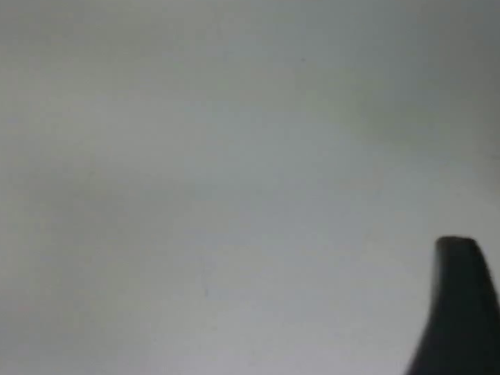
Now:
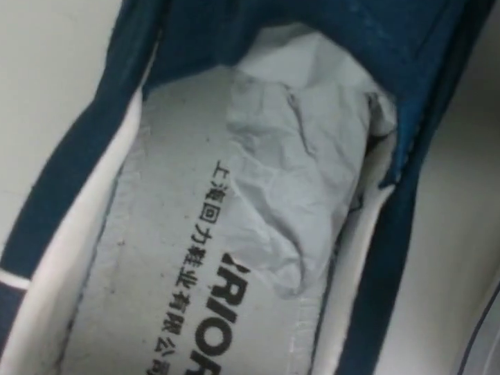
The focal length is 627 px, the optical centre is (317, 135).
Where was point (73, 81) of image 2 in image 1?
out of view
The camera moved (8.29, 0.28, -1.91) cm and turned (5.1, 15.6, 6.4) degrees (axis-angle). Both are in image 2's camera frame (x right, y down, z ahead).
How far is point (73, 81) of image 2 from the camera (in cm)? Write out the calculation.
Same point in image 1: out of view, so can't triangulate
Depth by eye: about 17.4 cm
